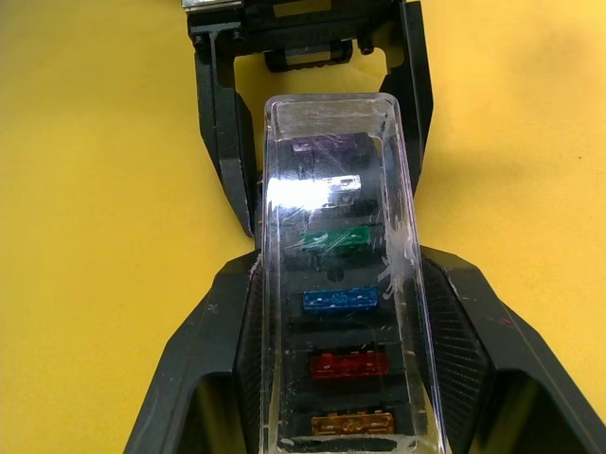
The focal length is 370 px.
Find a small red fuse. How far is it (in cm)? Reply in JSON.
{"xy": [369, 363], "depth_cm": 8.2}
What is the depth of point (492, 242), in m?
0.135
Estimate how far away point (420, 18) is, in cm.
12.7
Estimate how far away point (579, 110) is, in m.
0.158
